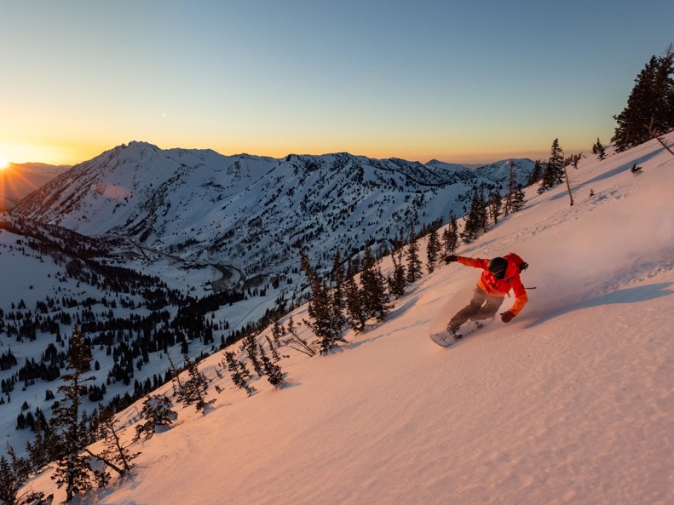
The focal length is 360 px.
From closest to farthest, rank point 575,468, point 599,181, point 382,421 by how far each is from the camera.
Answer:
point 575,468 < point 382,421 < point 599,181

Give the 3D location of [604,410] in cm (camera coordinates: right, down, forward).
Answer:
(430, 257, 629)

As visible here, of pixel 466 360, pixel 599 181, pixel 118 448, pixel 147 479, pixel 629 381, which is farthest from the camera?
pixel 599 181

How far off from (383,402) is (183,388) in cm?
4379

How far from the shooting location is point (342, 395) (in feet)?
41.9

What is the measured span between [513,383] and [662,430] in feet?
9.27

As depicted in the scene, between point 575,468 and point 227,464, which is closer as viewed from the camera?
point 575,468

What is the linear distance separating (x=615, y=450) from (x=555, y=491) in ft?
3.92

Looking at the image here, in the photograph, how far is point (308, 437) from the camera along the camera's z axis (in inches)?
384

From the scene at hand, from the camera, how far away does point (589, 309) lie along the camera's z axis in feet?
36.0

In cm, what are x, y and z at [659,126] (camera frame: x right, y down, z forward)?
(5740, -2257, 7009)

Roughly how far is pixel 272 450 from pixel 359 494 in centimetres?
466

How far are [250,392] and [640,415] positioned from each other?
2348cm

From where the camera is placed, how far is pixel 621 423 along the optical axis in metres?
5.85

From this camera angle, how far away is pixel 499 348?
412 inches

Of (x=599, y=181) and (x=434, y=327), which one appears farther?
(x=599, y=181)

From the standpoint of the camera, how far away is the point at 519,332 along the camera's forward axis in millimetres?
11191

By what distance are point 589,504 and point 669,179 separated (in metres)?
21.4

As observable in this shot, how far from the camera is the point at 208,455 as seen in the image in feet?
42.3

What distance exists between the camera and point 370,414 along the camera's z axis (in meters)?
9.53

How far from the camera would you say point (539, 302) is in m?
13.0

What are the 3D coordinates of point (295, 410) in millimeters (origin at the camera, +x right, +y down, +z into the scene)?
(-1649, 6044, 13621)

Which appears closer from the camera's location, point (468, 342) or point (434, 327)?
point (468, 342)
